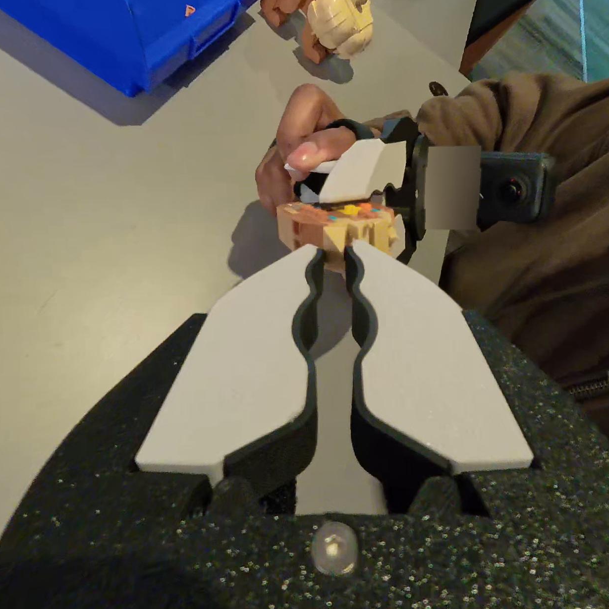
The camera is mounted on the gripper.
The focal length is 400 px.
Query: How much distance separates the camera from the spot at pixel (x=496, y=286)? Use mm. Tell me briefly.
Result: From the viewpoint of this photo, the spot at pixel (x=496, y=286) is 344 millimetres away.
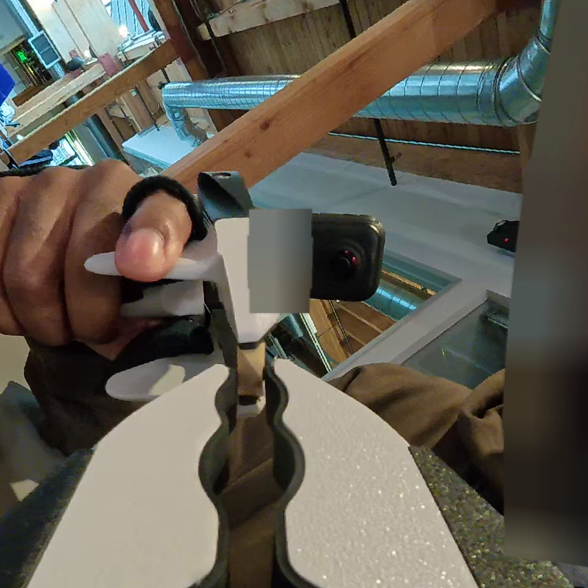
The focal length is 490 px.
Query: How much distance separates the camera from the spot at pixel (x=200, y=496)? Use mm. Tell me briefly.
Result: From the viewpoint of this photo, the spot at pixel (x=200, y=496) is 77 millimetres away.
